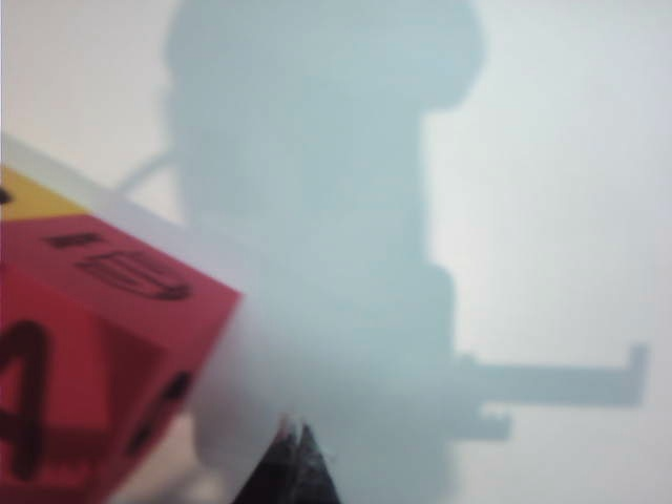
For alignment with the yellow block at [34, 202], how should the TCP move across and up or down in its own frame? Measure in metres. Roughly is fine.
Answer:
Left 0.07 metres / up 0.03 metres
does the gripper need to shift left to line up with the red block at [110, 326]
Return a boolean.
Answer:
True
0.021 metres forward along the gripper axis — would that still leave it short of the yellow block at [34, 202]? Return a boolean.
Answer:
True
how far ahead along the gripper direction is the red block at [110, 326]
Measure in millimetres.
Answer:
6 millimetres
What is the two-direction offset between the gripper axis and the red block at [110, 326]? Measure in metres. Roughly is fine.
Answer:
Left 0.03 metres / up 0.02 metres
